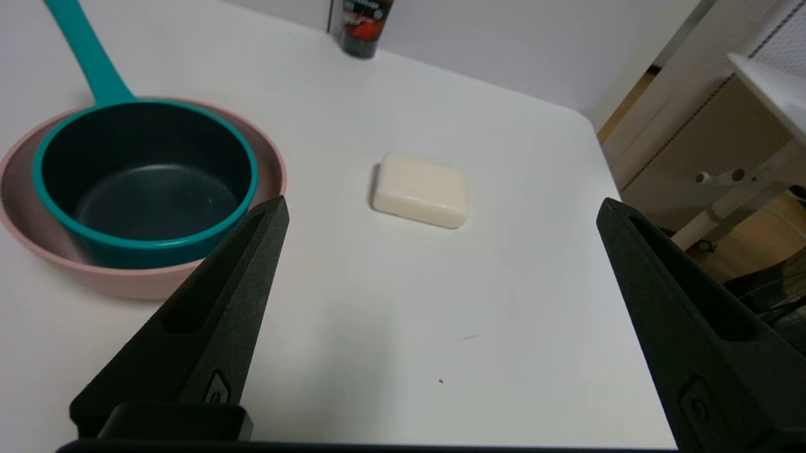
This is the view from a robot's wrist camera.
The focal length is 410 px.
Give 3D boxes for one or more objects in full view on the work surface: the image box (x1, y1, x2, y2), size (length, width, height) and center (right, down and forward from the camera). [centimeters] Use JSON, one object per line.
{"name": "white soap bar", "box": [373, 154, 468, 228], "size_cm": [8.4, 5.3, 2.9], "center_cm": [1.6, -2.9, 38.0]}

